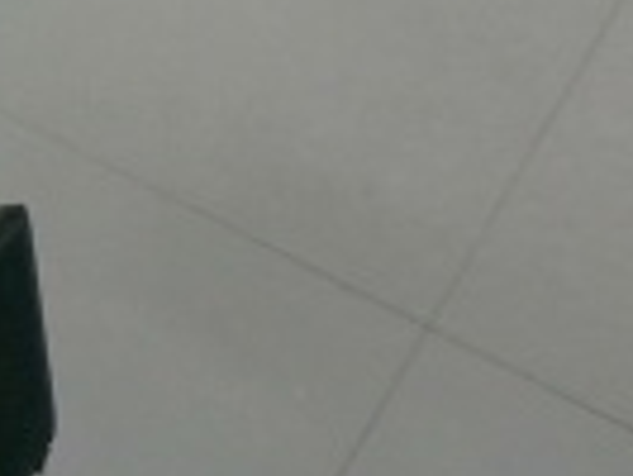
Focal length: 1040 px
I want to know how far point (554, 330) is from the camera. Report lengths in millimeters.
183mm, roughly.
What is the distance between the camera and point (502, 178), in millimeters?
Roughly 198mm from the viewpoint.
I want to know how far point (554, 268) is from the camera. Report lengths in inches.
About 7.4in from the camera.
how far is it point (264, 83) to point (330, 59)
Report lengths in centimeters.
Just about 1.5cm.
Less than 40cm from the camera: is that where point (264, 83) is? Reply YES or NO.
YES.
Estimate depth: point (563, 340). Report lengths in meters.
0.182m, roughly.
